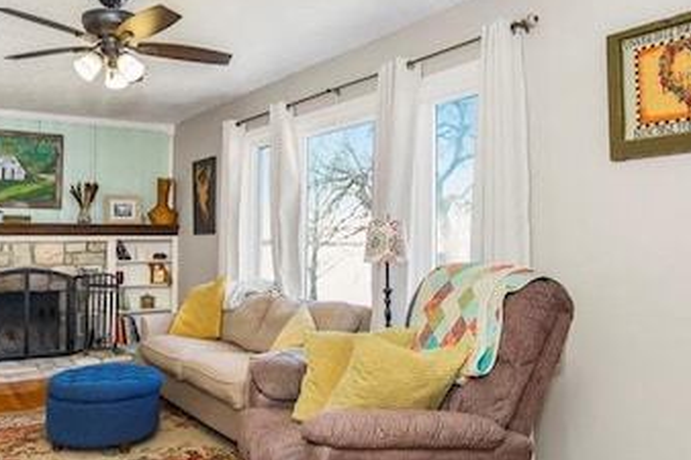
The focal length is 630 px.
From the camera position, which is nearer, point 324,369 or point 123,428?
point 324,369

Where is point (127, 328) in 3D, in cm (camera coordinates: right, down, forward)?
(-228, 103, 636)

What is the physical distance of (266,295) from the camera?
4.52 metres

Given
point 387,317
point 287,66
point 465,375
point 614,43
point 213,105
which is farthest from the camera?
point 213,105

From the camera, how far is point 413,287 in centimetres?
385

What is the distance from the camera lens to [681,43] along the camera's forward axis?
8.83ft

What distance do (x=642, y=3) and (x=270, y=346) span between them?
270cm

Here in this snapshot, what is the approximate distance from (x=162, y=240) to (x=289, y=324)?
3473 millimetres

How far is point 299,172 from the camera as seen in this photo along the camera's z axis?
4.74 metres

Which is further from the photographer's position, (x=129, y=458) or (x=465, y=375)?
(x=129, y=458)

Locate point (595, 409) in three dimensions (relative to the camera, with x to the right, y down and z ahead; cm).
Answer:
(109, 80, 296)

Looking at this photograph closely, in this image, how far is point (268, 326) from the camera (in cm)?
418

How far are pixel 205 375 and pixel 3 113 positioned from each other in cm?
388

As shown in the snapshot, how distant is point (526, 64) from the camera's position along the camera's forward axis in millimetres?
3248

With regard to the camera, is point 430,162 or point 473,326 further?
point 430,162

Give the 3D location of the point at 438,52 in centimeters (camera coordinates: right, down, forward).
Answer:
(50, -99, 367)

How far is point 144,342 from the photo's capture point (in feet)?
15.0

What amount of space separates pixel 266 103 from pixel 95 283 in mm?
2672

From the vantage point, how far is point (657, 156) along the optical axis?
2.77m

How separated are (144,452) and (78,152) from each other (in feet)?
12.9

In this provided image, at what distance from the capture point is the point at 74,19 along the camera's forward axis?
11.5ft

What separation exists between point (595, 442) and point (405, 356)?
1.15 metres

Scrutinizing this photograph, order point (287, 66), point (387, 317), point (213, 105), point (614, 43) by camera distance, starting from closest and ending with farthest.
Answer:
point (614, 43), point (387, 317), point (287, 66), point (213, 105)
